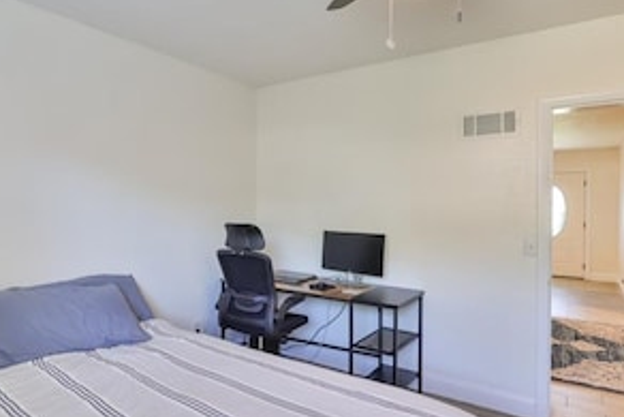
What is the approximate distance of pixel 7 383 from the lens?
167 cm

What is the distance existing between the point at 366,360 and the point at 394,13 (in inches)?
104

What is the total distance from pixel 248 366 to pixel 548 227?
230cm

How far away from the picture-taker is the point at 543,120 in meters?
3.45

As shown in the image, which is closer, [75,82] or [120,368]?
[120,368]

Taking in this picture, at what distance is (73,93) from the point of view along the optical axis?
8.60ft

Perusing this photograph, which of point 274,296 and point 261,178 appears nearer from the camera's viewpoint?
point 274,296

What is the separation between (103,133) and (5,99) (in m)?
0.68

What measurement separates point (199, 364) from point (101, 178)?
4.79 feet

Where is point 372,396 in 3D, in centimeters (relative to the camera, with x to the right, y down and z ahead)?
(19, 71, 187)

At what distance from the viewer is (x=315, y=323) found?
4.21 m

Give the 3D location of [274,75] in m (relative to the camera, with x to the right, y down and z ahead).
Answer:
(-0.39, -1.16, 4.08)

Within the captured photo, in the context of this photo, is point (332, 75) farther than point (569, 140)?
No

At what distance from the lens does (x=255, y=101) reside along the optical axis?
4441 mm

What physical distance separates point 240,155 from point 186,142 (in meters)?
0.75

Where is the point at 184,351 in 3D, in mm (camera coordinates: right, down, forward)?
(-654, 707, 2226)

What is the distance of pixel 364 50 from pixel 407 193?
1129 mm

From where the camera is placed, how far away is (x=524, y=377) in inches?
138

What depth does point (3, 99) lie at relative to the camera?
222 cm

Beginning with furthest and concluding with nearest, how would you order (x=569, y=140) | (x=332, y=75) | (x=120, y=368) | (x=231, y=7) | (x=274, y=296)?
(x=569, y=140) > (x=332, y=75) > (x=274, y=296) > (x=231, y=7) > (x=120, y=368)

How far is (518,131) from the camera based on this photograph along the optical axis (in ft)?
11.5

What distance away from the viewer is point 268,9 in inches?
106

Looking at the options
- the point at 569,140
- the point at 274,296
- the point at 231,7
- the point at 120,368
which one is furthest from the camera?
the point at 569,140
